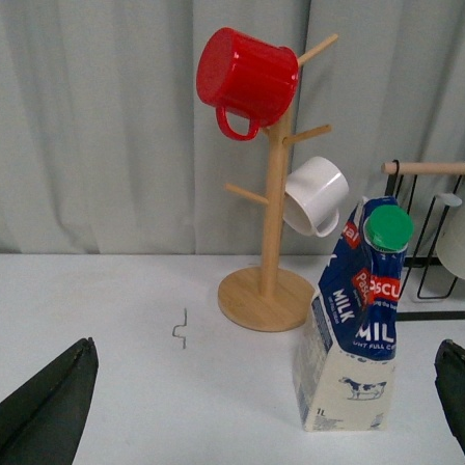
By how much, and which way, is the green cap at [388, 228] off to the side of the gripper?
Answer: right 100 mm
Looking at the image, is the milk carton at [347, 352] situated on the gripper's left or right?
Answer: right
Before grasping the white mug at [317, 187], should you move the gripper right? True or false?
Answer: true
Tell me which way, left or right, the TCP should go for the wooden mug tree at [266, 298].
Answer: right
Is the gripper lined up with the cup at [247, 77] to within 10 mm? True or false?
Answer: false
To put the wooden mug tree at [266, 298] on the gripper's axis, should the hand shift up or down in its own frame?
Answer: down
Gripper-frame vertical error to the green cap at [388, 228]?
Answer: down 49 mm
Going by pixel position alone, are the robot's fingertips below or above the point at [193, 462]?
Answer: above
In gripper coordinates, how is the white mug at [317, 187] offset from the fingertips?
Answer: right 96 mm, then down 91 mm, then forward 348 mm
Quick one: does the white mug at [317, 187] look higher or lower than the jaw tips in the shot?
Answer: higher
